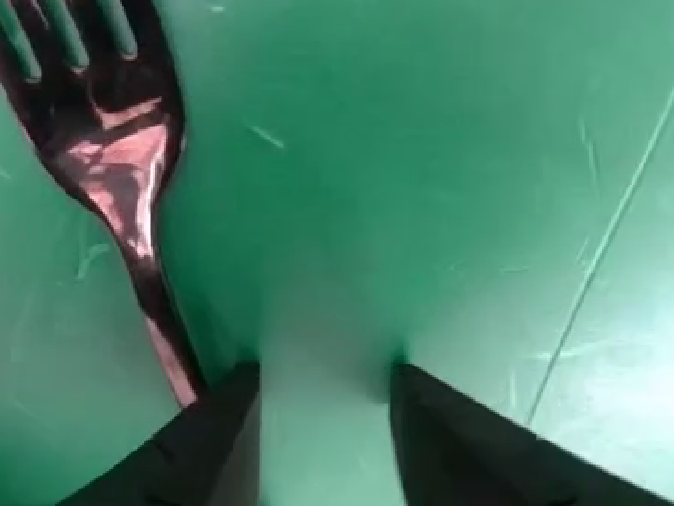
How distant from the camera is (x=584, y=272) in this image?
0.108 meters

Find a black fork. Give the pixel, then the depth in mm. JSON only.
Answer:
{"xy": [100, 124], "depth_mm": 87}

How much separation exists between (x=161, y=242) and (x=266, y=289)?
19mm

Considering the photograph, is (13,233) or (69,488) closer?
(13,233)

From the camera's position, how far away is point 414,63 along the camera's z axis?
9.1 centimetres

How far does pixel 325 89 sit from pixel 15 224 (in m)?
0.054

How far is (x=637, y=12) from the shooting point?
92mm

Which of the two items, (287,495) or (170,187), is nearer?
(170,187)

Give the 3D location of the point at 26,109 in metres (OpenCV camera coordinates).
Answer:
(-0.046, -0.021, 0.085)

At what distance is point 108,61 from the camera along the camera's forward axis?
0.084 m

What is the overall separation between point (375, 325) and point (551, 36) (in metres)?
0.053

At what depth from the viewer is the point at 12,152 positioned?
8.8 cm

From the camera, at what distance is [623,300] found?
11.1cm

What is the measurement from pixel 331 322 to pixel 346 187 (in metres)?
0.024

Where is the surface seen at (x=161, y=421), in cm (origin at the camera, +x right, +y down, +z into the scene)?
(-3.4, 3.2, 11.0)

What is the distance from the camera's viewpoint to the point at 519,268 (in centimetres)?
10.6

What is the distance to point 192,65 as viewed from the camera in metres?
0.087
